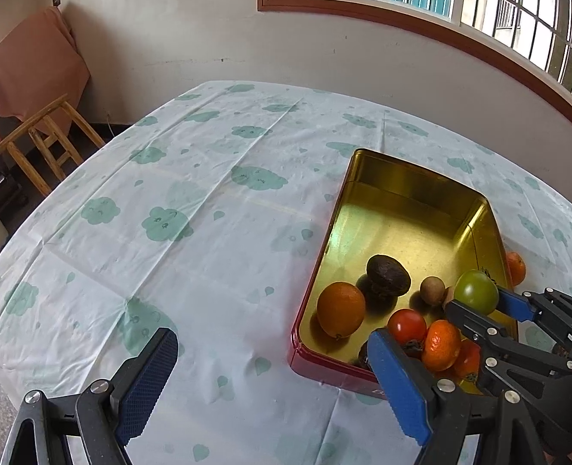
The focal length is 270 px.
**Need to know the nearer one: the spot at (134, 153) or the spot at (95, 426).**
spot at (95, 426)

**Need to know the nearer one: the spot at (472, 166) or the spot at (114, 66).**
spot at (472, 166)

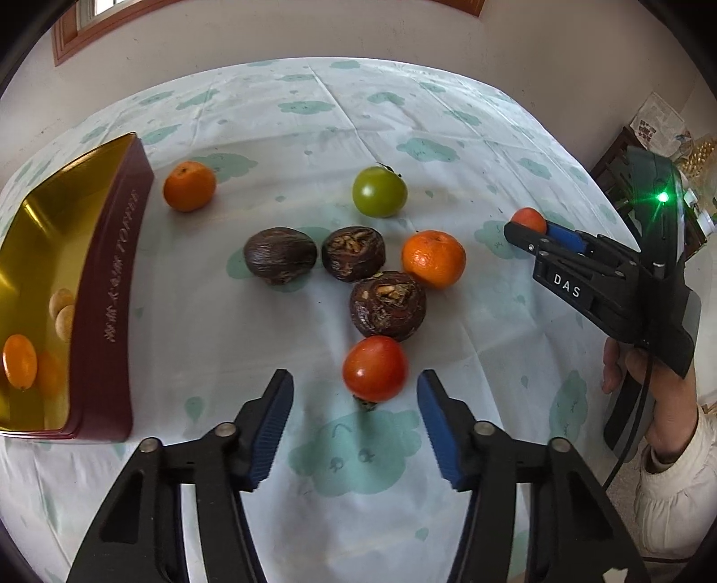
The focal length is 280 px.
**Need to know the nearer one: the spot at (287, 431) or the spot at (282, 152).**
spot at (287, 431)

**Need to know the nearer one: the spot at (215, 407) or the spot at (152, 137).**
spot at (215, 407)

